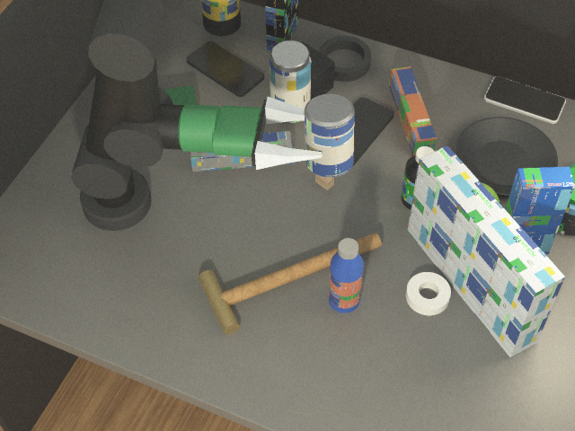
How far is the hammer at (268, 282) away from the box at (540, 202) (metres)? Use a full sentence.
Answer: Measured in 3D, the distance from the hammer at (268, 282) to the box at (540, 202) is 0.44 meters.
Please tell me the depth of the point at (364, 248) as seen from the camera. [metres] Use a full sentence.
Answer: The range from the camera to the point at (364, 248) is 1.56 meters.
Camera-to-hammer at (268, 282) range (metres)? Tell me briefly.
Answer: The depth of the hammer at (268, 282) is 1.52 meters.
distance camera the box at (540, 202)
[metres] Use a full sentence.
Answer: The distance from the camera to the box at (540, 202) comes out to 1.46 meters.
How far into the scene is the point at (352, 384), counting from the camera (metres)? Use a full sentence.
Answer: As far as I can tell, the point at (352, 384) is 1.44 meters from the camera.
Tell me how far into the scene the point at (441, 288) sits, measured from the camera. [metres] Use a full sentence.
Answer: Looking through the camera, the point at (441, 288) is about 1.52 meters away.
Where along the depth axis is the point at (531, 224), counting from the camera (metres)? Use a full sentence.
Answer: The distance between the lens and the point at (531, 224) is 1.50 meters.
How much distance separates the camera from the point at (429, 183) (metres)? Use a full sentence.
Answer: Along the camera's viewing axis, the point at (429, 183) is 1.46 meters out.
